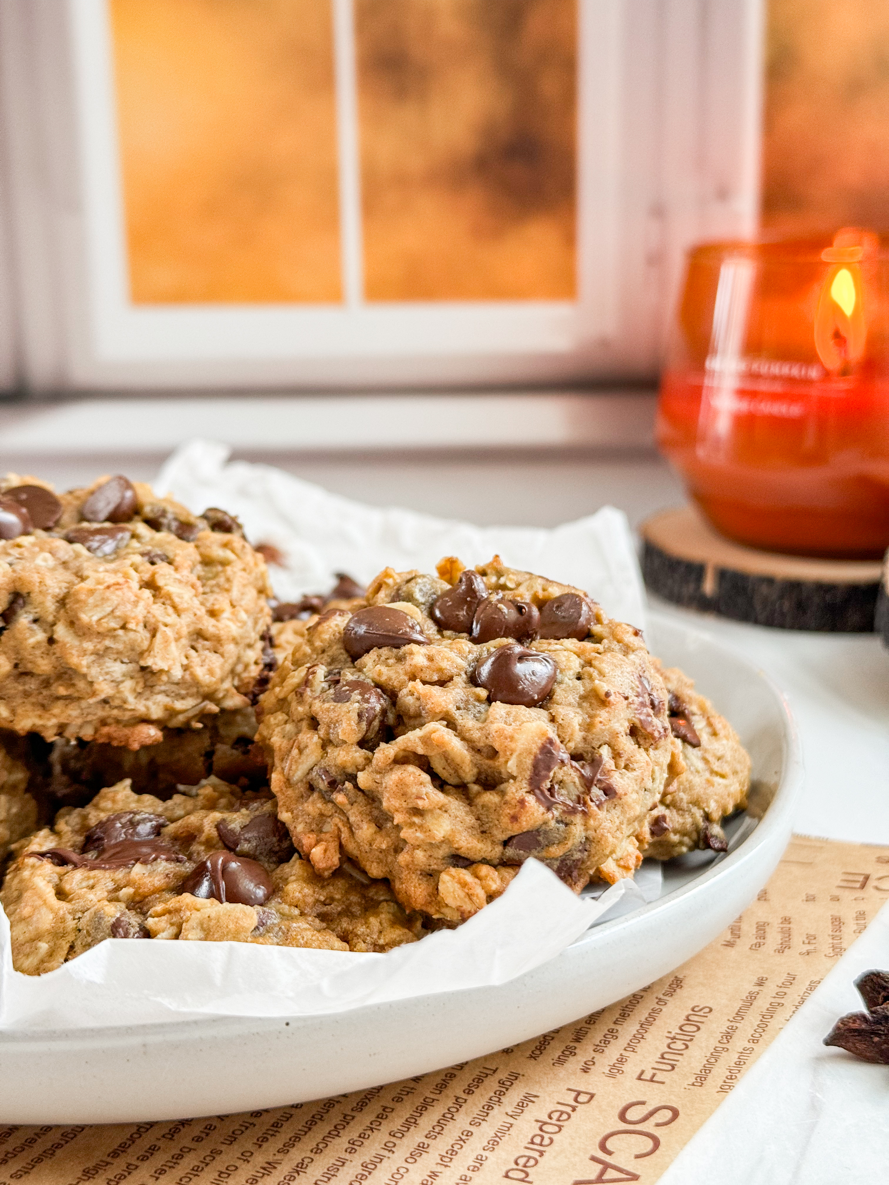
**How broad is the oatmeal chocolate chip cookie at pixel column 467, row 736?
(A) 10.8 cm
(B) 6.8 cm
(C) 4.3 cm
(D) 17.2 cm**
B

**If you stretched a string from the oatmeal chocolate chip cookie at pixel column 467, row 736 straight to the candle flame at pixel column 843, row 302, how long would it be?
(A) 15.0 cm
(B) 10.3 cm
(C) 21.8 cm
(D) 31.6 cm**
C

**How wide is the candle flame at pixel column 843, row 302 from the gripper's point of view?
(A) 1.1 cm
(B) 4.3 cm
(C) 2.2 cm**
A

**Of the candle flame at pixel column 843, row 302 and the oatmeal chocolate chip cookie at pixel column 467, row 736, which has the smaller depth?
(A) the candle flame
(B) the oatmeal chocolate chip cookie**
B

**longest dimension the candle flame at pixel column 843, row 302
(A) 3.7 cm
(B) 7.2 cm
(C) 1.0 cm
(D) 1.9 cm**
A

